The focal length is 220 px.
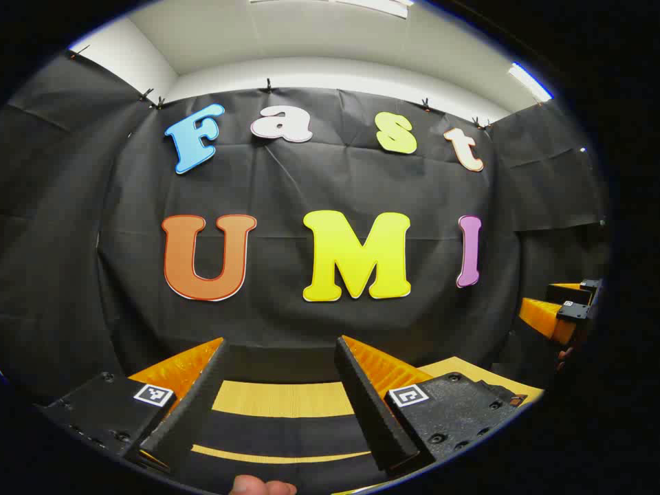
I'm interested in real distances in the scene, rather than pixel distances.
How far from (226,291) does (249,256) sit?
14.4 cm

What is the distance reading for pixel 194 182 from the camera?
0.644 meters

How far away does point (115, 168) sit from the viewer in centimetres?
49.8

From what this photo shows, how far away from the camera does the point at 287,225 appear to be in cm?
67.1

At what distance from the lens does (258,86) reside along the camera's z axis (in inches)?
30.32

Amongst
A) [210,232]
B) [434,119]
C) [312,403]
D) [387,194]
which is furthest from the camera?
[434,119]

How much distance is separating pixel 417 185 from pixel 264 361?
35.02 inches

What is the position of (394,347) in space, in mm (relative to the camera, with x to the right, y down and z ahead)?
(242, 391, 681)

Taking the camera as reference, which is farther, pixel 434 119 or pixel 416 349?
pixel 434 119

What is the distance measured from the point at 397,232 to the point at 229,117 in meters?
0.859

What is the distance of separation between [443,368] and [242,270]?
0.849m

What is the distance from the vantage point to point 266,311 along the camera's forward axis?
0.614 metres

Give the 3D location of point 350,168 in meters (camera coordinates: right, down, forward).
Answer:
(0.081, -0.314, 0.735)

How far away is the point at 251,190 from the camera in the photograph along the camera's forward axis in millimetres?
680

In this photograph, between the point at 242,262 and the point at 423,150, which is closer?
the point at 242,262

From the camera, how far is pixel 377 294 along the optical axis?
0.689 meters

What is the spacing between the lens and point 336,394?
54.1cm
